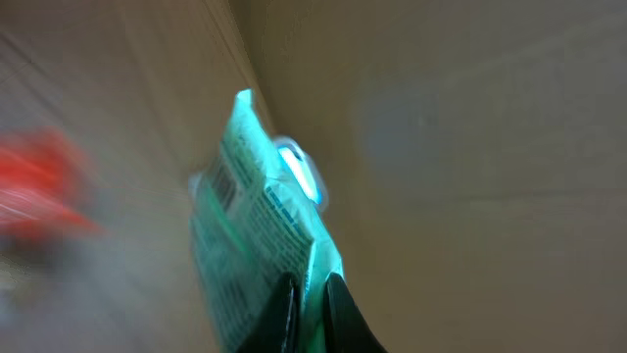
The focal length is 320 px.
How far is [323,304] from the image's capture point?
81 mm

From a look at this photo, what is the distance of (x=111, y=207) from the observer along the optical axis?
1.066 feet

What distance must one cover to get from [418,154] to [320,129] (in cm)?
15.1

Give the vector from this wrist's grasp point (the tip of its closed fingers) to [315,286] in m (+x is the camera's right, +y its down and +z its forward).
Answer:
(0.002, -0.006, -0.013)

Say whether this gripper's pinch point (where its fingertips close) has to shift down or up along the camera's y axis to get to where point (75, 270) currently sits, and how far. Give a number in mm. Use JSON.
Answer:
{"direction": "down", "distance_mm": 54}

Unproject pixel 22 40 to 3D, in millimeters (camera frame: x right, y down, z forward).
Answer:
(-275, -128, 301)

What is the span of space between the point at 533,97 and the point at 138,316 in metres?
0.446

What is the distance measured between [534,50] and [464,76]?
0.204ft

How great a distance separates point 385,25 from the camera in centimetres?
36.5

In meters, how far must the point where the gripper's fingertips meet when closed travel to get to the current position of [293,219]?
0.022

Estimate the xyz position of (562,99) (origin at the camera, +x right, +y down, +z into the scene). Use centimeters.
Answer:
(22.9, -6.8, 28.6)

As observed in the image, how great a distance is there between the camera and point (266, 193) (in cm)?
10.3

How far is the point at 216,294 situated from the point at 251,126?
67 mm

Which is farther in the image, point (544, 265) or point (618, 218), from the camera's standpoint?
point (544, 265)

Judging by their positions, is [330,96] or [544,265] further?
[330,96]

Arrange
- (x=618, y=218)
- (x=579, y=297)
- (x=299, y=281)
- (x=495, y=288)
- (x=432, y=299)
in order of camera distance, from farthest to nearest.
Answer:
1. (x=432, y=299)
2. (x=495, y=288)
3. (x=579, y=297)
4. (x=618, y=218)
5. (x=299, y=281)

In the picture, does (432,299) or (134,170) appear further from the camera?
(432,299)

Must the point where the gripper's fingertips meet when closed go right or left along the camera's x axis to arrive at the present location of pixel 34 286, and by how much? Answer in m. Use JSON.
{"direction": "left", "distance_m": 0.240}

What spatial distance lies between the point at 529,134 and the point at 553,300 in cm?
19.0

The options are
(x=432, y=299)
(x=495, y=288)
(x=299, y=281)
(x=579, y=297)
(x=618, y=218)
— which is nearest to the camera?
(x=299, y=281)

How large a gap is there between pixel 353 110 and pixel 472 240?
8.78 inches

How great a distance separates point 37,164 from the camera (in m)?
0.291

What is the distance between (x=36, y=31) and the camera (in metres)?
0.310

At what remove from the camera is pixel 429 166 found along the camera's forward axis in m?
0.389

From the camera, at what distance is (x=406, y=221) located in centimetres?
43.7

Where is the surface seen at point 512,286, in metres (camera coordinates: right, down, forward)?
(0.239, 0.132, 0.373)

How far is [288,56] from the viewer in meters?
0.469
